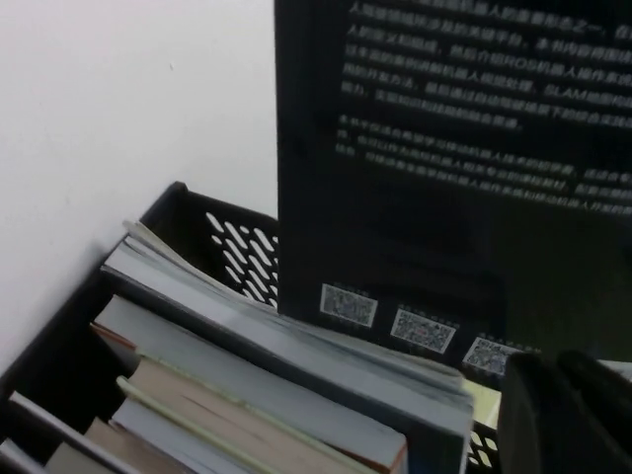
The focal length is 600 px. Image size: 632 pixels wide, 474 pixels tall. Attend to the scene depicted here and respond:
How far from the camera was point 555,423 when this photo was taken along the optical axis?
3.35 inches

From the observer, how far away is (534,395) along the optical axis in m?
0.094

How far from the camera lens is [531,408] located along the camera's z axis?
93 mm

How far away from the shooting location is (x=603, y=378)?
0.327 feet

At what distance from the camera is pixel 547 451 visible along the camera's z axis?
3.09 inches

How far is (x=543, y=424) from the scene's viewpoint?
0.086 metres

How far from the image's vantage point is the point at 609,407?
91mm
